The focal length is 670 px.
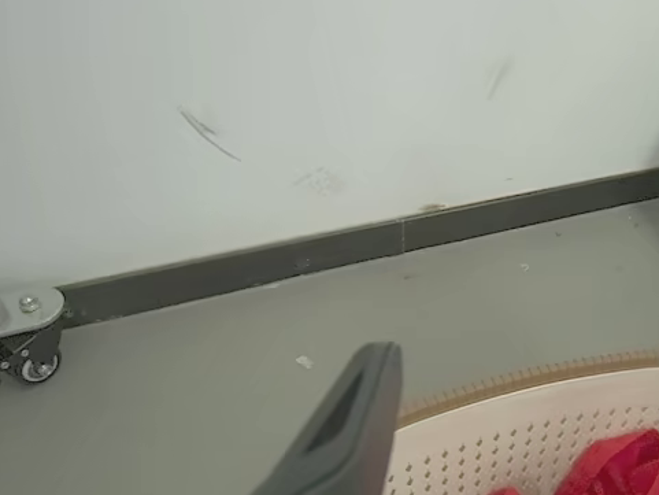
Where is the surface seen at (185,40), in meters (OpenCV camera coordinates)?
(-0.100, -0.151, 0.549)

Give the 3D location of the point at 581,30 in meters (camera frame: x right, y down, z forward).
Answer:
(0.228, -0.204, 0.595)

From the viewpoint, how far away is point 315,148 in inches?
24.96

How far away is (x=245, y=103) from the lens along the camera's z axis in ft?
1.943

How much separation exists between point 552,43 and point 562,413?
0.350m

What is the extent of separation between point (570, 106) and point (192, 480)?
1.570 ft

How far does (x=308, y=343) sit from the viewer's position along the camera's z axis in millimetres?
661

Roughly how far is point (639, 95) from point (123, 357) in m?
0.559

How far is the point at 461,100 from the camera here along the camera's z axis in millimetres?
625

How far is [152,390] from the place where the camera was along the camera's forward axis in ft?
2.111

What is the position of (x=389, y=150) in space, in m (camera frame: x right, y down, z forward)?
(0.057, -0.091, 0.651)

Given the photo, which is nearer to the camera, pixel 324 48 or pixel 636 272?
pixel 324 48

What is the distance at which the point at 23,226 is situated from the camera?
62.9 cm

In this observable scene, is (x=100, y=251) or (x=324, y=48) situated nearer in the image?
(x=324, y=48)

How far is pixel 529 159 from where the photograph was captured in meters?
0.692

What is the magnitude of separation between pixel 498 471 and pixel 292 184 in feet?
1.070

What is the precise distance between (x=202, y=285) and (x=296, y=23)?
10.92 inches

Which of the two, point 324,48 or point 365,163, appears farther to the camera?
point 365,163

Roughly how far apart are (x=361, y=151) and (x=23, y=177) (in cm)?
25.9

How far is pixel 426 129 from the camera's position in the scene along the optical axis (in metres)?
0.643

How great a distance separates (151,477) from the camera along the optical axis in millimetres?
580
